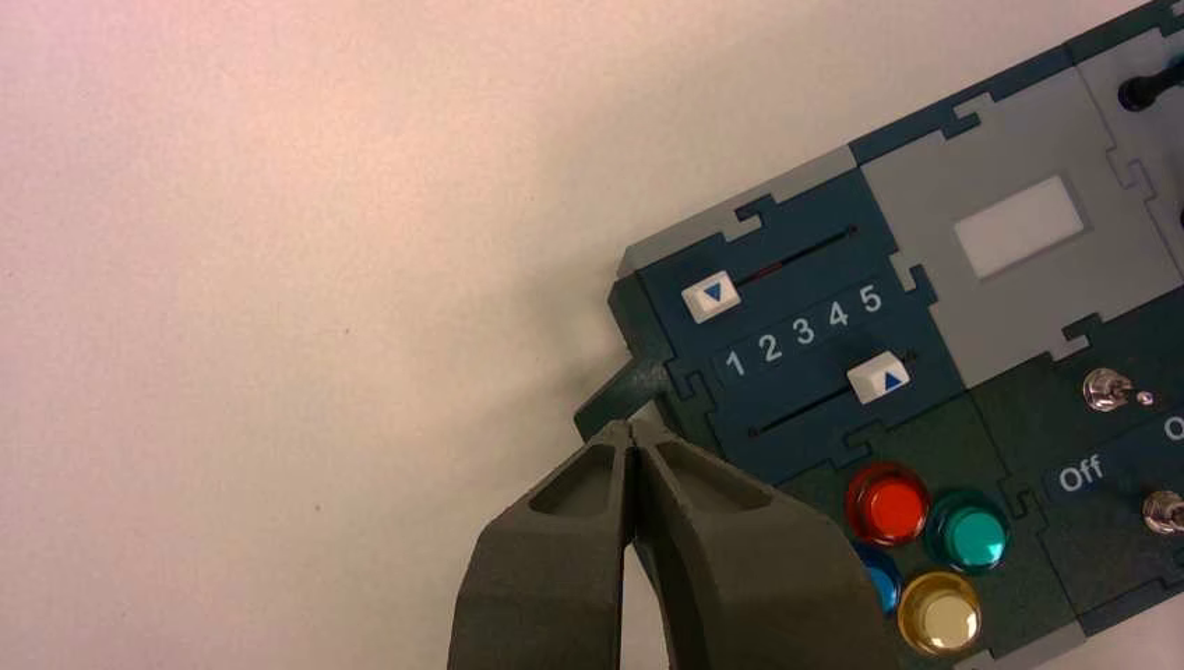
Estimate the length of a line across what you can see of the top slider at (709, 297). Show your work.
Actual span ≈ 1.8 cm
Opposite edges: (688, 308), (733, 285)
Apparent span = √((733 - 688)² + (308 - 285)²) = 51 px
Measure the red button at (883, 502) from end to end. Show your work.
Actual span ≈ 3.0 cm
Opposite edges: (846, 492), (926, 515)
Apparent span = √((926 - 846)² + (515 - 492)²) = 83 px
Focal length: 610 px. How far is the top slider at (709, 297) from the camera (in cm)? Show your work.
Distance from the camera = focal length × actual span / apparent span = 610 × 1.8 / 51 = 21.5 cm
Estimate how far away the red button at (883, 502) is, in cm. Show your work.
Distance from the camera = focal length × actual span / apparent span = 610 × 3.0 / 83 = 22.0 cm
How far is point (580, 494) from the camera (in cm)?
9.6
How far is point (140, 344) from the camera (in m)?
0.322
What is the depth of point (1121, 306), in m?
0.240
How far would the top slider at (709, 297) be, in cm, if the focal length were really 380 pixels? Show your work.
Distance from the camera = focal length × actual span / apparent span = 380 × 1.8 / 51 = 13.4 cm
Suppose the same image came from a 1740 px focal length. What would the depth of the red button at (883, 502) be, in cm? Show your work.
Distance from the camera = focal length × actual span / apparent span = 1740 × 3.0 / 83 = 62.9 cm
